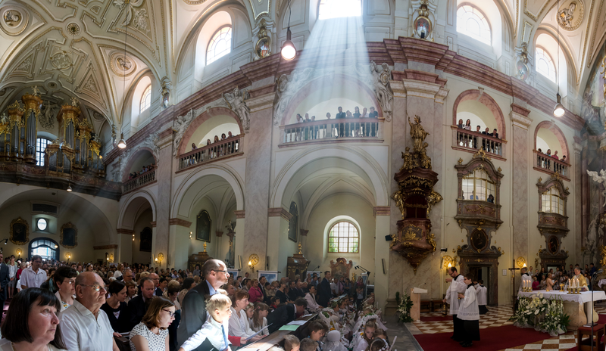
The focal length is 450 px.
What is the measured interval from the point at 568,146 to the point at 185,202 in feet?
54.0

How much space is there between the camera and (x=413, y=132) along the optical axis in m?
13.7

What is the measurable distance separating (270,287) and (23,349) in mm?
9201

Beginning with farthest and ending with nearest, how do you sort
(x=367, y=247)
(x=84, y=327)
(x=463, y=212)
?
(x=367, y=247), (x=463, y=212), (x=84, y=327)

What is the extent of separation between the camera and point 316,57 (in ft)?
50.7

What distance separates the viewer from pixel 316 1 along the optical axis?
645 inches

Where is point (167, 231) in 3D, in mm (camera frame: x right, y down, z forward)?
(-5862, 2400, 19219)

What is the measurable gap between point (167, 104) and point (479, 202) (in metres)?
13.9

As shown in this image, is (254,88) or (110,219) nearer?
(254,88)

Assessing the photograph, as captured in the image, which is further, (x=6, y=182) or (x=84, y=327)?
(x=6, y=182)

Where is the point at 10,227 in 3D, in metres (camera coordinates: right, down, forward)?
(-15.71, 2.79, 23.98)

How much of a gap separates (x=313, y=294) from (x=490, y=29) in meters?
12.9

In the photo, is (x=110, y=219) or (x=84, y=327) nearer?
(x=84, y=327)

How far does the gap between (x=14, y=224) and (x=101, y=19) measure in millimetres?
12140

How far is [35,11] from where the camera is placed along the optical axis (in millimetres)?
20125

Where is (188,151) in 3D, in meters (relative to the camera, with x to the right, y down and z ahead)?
(-4.95, -1.03, 19.22)

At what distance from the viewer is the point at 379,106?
14500mm

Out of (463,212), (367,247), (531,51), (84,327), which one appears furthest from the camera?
(367,247)

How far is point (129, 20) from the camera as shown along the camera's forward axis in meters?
20.5

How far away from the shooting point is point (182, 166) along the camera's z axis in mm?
19062

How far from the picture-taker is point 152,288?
538 centimetres

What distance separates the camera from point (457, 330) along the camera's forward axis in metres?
9.24

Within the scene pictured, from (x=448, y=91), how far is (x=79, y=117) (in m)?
22.9
